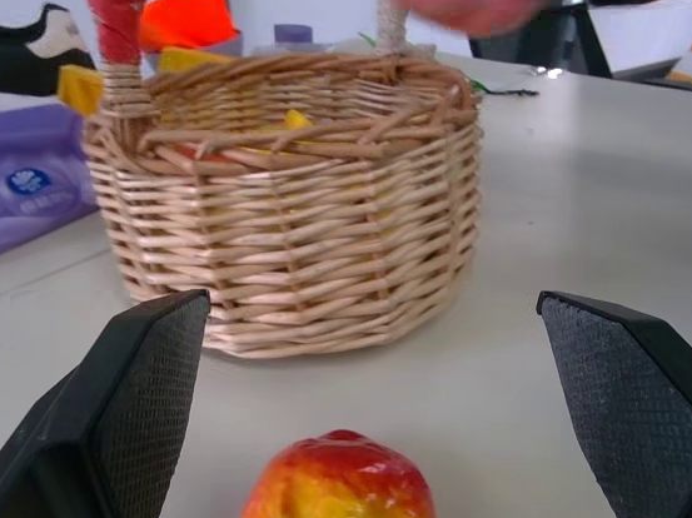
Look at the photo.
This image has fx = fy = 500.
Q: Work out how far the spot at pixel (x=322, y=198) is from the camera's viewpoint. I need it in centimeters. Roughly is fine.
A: 19 cm
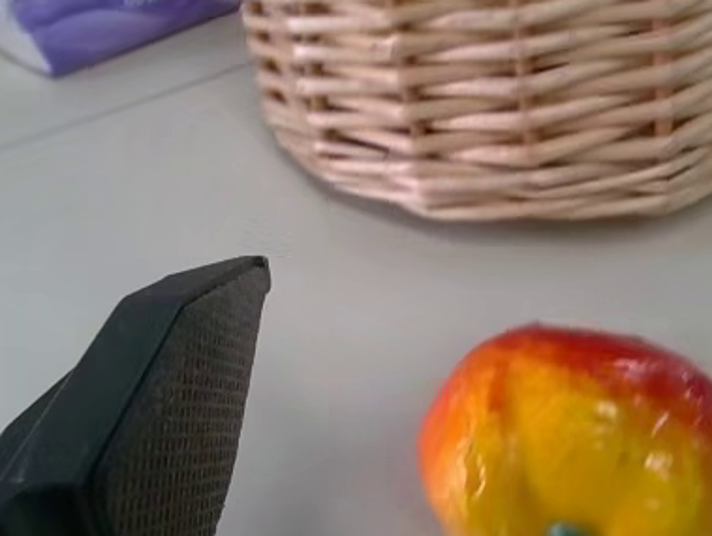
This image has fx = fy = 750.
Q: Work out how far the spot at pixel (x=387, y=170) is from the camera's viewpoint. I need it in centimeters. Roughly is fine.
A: 21 cm
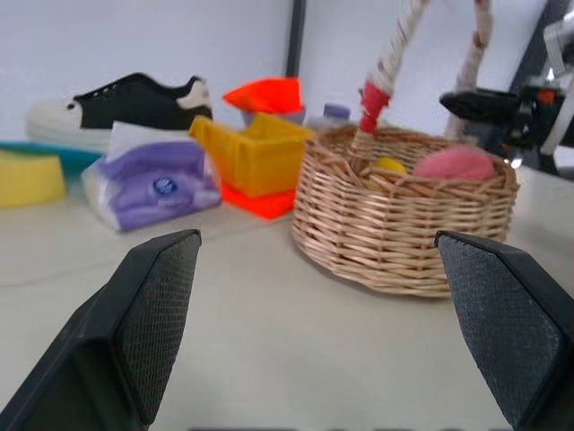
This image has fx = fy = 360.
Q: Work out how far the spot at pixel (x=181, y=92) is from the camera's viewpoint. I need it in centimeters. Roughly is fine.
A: 53 cm
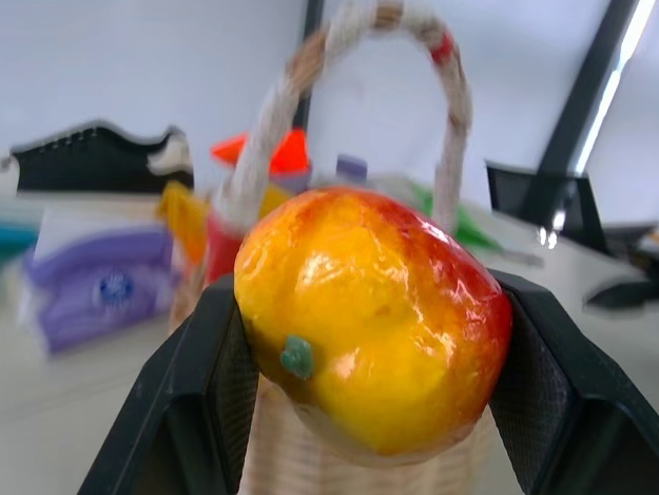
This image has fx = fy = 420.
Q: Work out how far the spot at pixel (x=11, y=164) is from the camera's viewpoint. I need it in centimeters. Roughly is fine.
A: 47 cm
